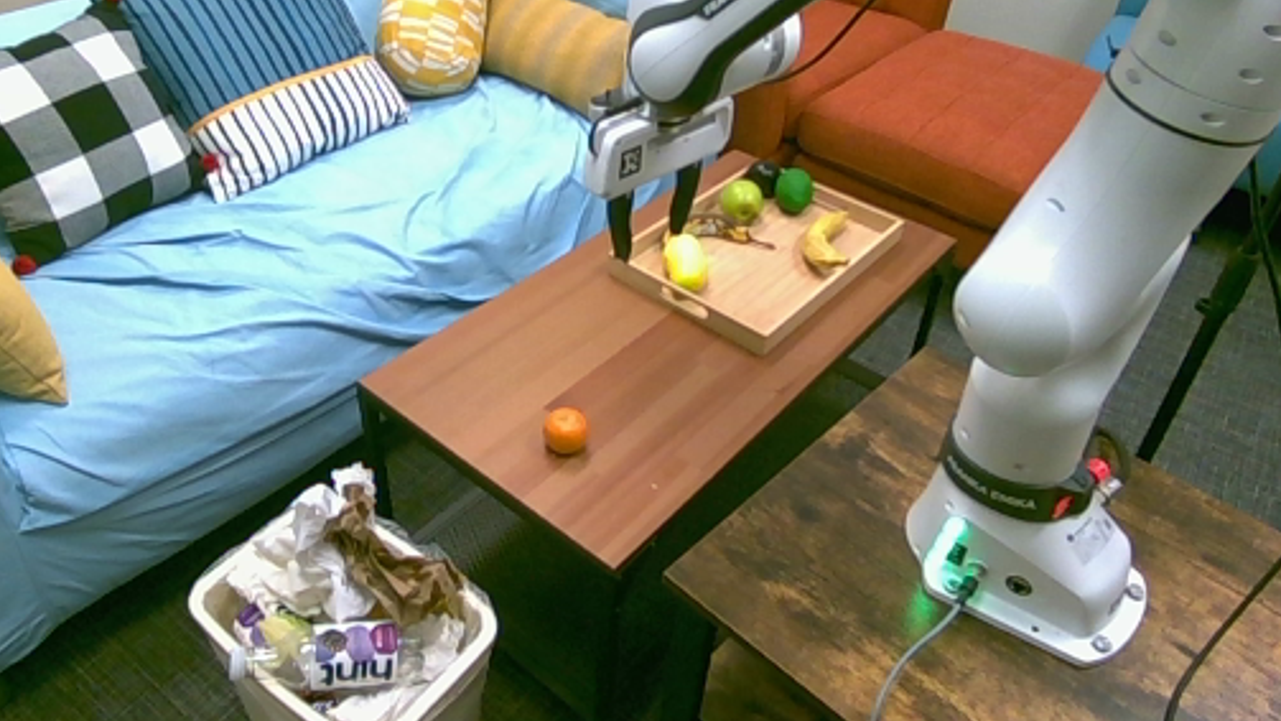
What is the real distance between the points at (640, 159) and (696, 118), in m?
0.090
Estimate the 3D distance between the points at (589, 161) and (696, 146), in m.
0.143
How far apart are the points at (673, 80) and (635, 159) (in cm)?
17.9
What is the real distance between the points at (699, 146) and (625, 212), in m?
0.115
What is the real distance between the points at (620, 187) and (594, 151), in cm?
5.1
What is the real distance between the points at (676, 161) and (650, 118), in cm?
7.6
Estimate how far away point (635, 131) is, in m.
1.030
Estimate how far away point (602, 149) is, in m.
1.020
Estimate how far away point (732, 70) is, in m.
0.887
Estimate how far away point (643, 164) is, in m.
1.061
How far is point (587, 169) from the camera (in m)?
1.043
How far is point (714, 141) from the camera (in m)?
1.131
